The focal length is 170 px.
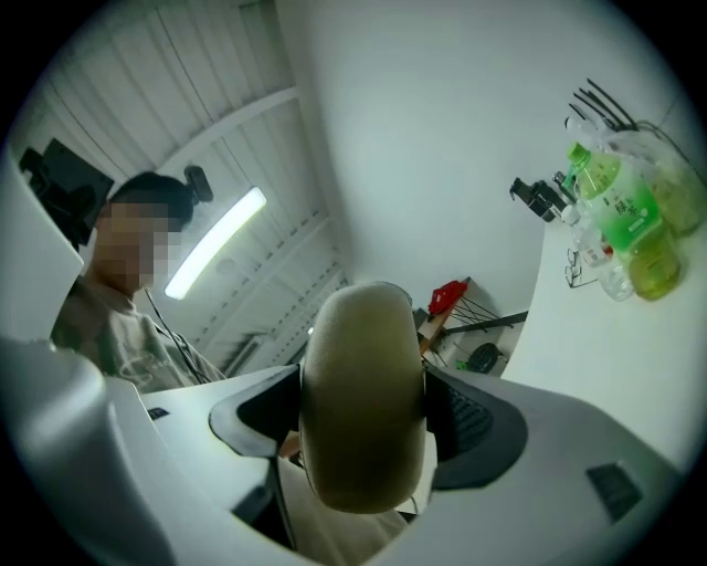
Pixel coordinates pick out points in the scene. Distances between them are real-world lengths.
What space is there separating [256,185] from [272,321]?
2.769 m

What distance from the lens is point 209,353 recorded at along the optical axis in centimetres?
215.2

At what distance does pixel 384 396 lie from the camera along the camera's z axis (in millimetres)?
79

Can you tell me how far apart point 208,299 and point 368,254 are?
7.815 ft

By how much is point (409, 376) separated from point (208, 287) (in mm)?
2413

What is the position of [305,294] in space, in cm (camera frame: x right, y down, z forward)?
(-122.1, 18.6, 386.8)

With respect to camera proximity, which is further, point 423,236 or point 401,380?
point 423,236

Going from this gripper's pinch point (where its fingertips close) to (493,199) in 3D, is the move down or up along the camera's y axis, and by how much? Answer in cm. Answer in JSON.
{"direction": "up", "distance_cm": 57.2}

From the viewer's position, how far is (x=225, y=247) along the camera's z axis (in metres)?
1.566

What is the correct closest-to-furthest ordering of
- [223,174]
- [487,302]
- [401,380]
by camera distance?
1. [401,380]
2. [223,174]
3. [487,302]

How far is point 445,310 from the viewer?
1463mm

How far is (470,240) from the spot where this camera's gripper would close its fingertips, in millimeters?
1411

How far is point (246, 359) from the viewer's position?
9.108 ft

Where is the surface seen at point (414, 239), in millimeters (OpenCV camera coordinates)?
(585, -479, 1594)

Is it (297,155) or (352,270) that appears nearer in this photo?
(297,155)

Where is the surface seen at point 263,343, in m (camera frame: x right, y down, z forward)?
(-1.832, 1.109, 2.939)

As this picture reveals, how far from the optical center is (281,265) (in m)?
2.321

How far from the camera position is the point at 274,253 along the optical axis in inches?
89.70

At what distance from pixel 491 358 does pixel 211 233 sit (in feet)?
8.307

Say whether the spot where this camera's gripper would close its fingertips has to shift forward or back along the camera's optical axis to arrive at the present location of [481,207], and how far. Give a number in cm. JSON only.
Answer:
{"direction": "forward", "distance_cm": 75.5}

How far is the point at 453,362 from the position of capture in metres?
2.088

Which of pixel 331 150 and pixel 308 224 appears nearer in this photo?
pixel 331 150

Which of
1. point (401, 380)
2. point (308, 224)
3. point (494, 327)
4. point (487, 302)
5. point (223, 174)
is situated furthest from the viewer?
point (308, 224)

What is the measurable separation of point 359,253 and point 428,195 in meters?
1.805

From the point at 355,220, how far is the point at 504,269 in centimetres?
173.8

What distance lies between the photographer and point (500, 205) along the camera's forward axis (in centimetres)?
74.3

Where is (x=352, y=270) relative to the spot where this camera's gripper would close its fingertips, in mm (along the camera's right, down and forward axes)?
(-79, -433, 3706)
